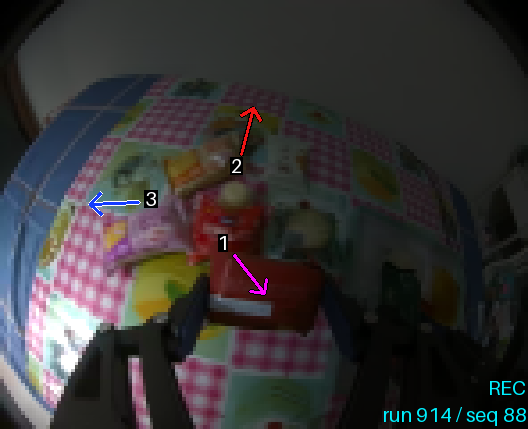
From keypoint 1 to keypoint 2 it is 0.328 m.
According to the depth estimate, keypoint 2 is 0.319 m from the camera.
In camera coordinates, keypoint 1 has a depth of 0.103 m.
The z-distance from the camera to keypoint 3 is 0.199 m.
